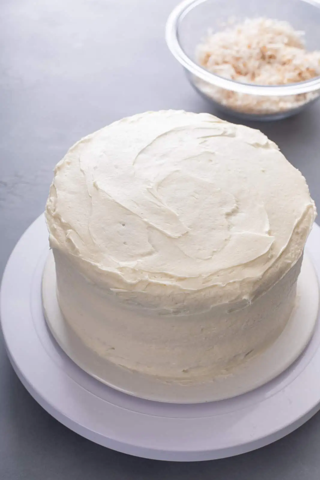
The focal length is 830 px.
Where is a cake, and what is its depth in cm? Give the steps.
Location: (178, 243)
Edge pixels: (164, 112), (191, 381)
Size in the image = sqrt((191 - 164)^2 + (381 - 112)^2) = 270 px
Physical size: about 22.0 cm
Distance = focal length * physical size / size in the image = 830 * 22.0 / 270 = 67.6 cm
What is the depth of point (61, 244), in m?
0.670
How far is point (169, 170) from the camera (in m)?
0.698
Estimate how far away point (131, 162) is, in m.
0.710
